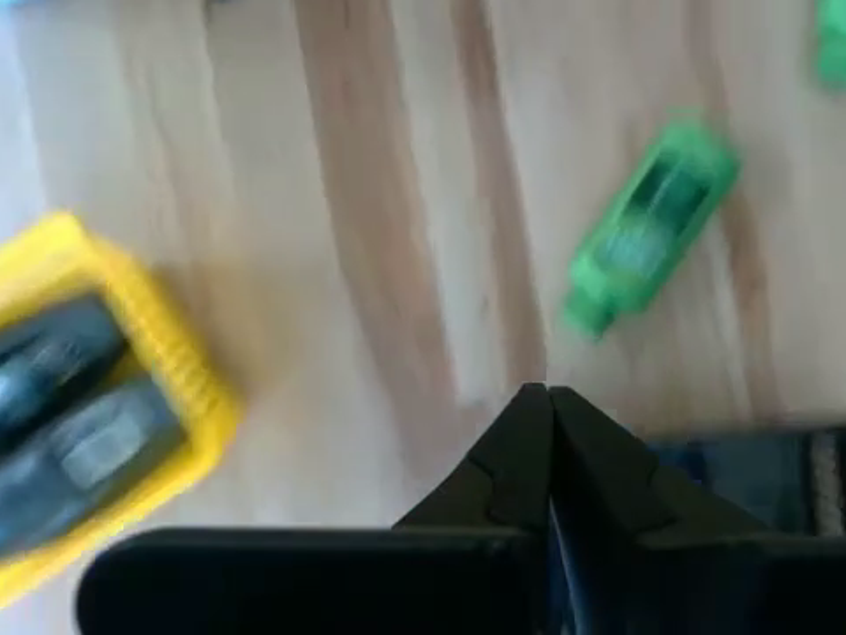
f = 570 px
Question: wondering how long the green bottle @ <633, 249> is
A rough figure will do.
Answer: 4 inches

Question: Would the green bottle @ <633, 249> go between two walls 2 inches apart?
Options: Yes | No
Answer: Yes

